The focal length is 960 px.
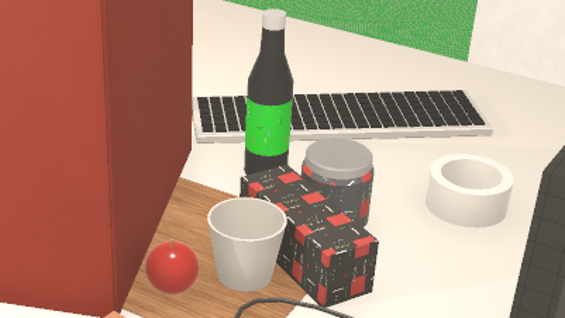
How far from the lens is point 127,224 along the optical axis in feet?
3.430

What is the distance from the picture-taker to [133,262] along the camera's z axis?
1093 mm

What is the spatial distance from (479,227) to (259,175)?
0.946 ft

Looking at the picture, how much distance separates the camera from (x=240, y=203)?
1130 mm

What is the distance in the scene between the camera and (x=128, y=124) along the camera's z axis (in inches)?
39.50

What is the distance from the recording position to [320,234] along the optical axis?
1.086 m

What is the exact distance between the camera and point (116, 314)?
3.358 ft

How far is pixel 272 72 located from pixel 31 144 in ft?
1.301

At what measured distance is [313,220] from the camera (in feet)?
3.643

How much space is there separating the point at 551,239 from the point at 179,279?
65.4 cm

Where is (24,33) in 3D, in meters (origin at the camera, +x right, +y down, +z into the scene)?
(-0.242, -0.119, 0.888)

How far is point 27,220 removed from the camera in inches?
39.20

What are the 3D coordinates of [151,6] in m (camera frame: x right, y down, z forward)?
(-0.143, -0.167, 1.046)
